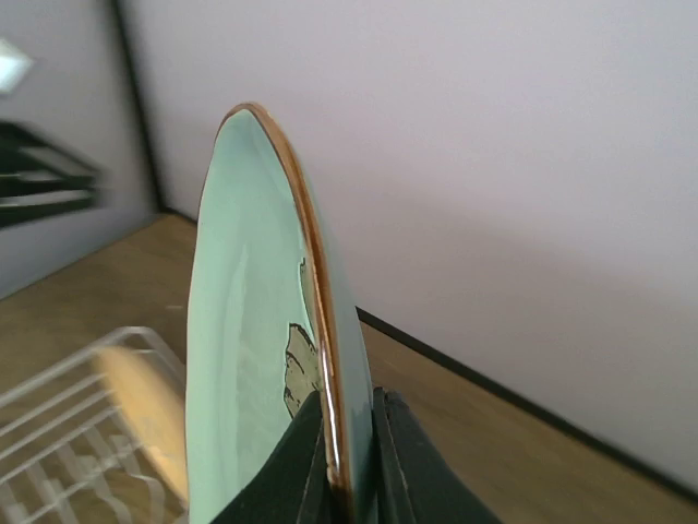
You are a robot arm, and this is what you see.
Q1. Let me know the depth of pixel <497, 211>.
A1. 514 mm

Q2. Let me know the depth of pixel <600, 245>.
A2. 467 mm

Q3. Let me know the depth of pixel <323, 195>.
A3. 661 mm

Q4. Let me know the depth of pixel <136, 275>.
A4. 722 mm

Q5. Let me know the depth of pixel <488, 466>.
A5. 530 mm

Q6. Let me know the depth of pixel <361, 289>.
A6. 721 mm

